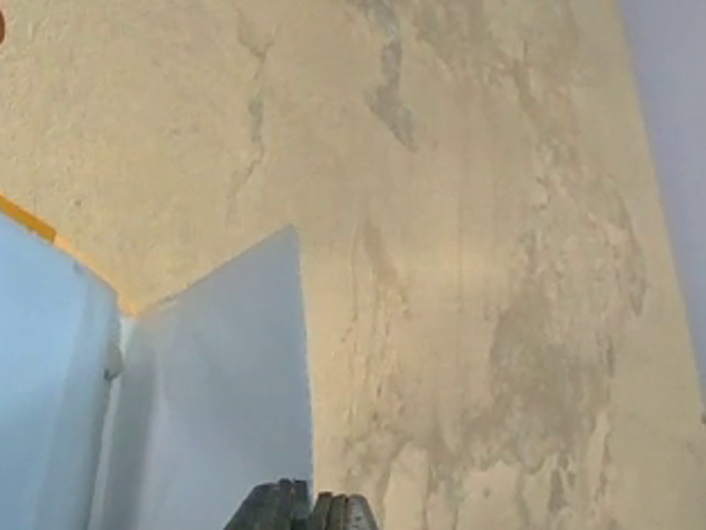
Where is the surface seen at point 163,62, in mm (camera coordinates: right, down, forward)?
(-48, -50, 249)

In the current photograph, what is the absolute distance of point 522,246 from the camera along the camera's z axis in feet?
1.381

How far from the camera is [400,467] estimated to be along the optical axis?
0.297 m

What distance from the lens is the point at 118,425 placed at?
175 mm

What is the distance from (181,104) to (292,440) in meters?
0.128

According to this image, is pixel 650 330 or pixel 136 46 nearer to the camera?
pixel 136 46

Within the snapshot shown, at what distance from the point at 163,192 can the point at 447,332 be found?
140mm

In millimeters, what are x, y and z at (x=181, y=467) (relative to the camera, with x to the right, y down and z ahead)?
(-29, 35, 163)

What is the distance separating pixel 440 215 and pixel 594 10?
0.987 feet

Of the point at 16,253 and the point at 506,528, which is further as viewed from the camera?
the point at 506,528

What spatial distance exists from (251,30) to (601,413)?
0.875ft

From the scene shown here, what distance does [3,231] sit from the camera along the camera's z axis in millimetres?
160

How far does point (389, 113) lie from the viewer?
34.5cm

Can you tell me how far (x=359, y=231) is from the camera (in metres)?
0.311

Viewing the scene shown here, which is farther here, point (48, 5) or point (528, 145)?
point (528, 145)

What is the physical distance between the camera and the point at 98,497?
16.9 centimetres

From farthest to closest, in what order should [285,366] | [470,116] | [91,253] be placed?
[470,116] → [91,253] → [285,366]

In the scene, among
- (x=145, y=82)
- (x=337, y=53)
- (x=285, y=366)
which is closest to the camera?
(x=285, y=366)

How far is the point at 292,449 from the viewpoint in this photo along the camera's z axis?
0.481 feet

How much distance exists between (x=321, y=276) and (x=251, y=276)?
117 millimetres

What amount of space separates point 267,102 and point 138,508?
147 millimetres

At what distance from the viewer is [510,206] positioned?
0.422m

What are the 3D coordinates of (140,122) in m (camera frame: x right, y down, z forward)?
(-0.051, -0.033, 0.236)
